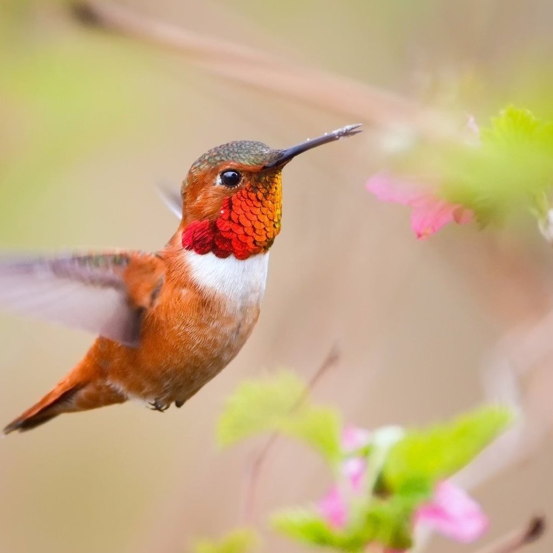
* **depth of the green leaf at pixel (442, 448):** 22.8 cm.
* **estimated 3D distance, the green leaf at pixel (442, 448) to the pink flower at pixel (419, 202):** 4.3 cm.
* **further back: pixel (142, 327) or the pink flower at pixel (419, 202):** Pixel (142, 327).
* **deeper of pixel (378, 442) and pixel (496, 172):** Pixel (378, 442).
